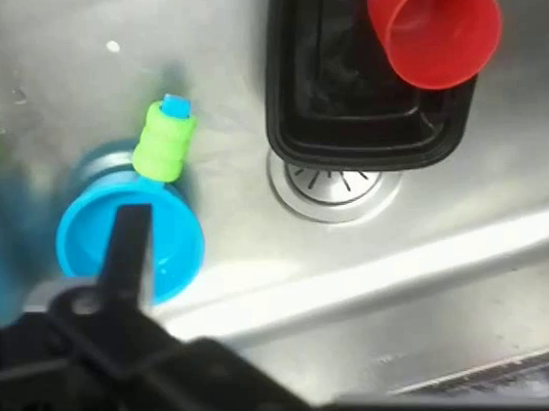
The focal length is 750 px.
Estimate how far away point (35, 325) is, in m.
0.116
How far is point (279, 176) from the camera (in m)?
0.641
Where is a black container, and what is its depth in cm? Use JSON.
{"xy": [379, 138], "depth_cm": 59.1}
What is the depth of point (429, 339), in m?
0.615
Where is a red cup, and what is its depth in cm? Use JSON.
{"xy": [440, 31], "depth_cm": 53.5}
